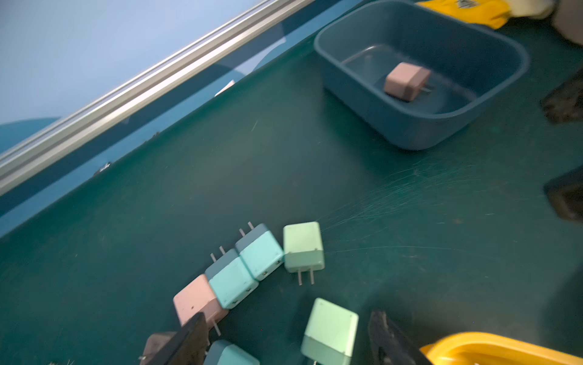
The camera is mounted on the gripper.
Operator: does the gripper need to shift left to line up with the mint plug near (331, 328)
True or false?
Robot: false
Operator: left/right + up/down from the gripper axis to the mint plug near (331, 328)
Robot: right 3.7 cm and down 8.5 cm
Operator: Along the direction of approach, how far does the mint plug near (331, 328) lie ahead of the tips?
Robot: approximately 4.5 cm
